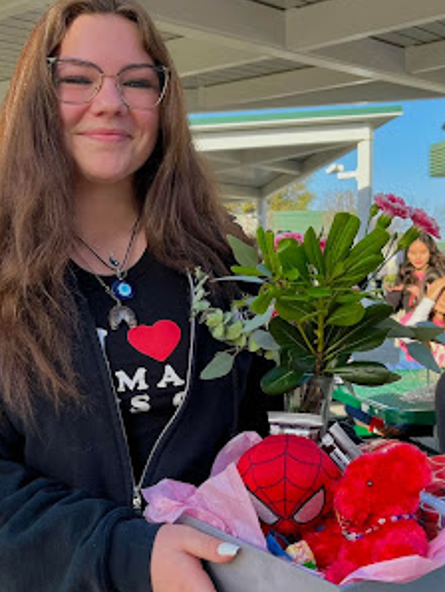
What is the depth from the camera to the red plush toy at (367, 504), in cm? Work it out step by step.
Edges: (415, 446), (329, 580)
True size across the view ≈ 20.1 cm
Size in the image = √((415 − 329)² + (580 − 446)²) = 159 px
Focal length ≈ 770 px
Depth = focal length × true size ÷ size in the image = 770 × 20.1 ÷ 159 = 97.3 cm
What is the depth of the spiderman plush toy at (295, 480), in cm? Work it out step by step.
Edges: (287, 433), (287, 540)
True size across the view ≈ 14.3 cm
Size in the image = 540 − 433 = 107 px
Depth = focal length × true size ÷ size in the image = 770 × 14.3 ÷ 107 = 102.9 cm
